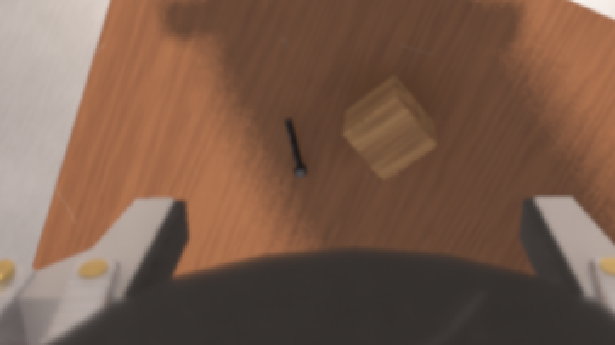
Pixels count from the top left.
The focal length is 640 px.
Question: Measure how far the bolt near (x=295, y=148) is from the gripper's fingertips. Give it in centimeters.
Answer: 17.1 centimeters

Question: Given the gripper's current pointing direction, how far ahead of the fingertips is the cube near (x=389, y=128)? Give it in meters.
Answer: 0.133 meters

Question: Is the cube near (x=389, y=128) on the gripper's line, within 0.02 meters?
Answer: no

